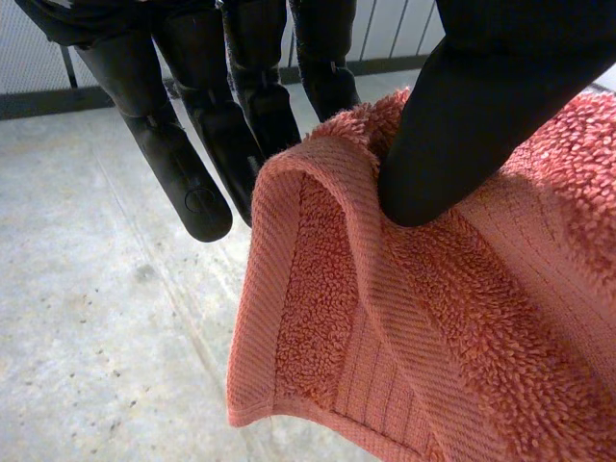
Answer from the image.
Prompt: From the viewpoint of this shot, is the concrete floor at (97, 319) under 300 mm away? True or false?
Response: False

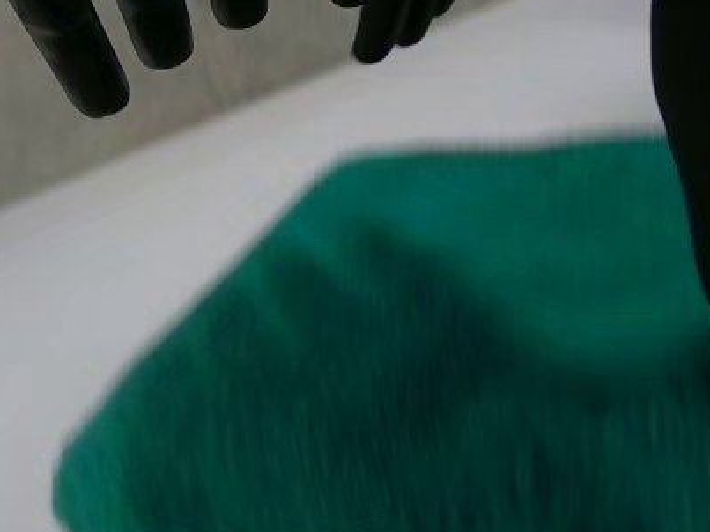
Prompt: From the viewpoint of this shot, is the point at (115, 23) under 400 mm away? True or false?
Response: False

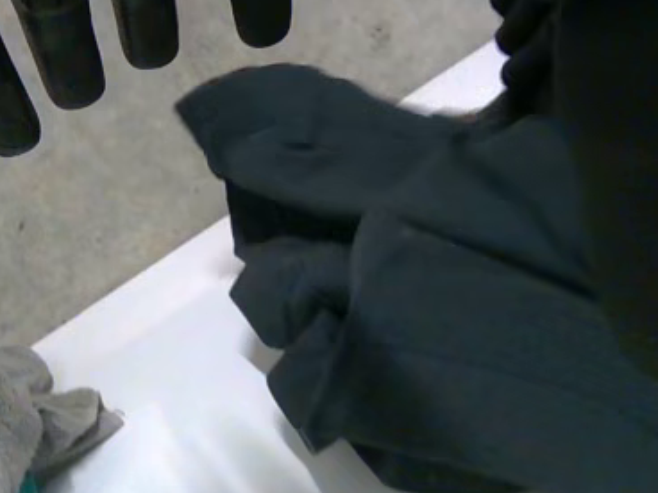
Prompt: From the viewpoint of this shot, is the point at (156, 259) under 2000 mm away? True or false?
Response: True

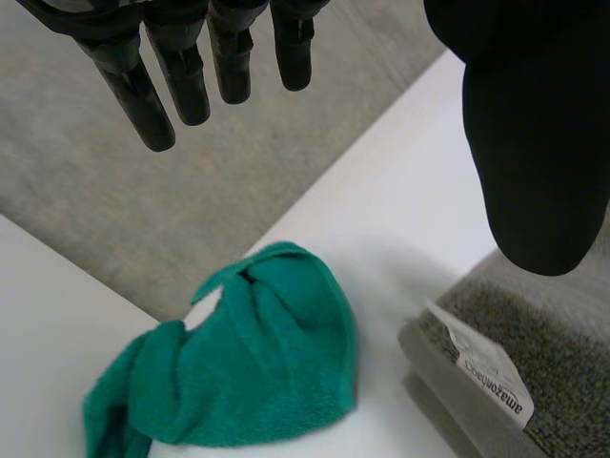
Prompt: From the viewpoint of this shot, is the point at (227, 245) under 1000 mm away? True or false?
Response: True

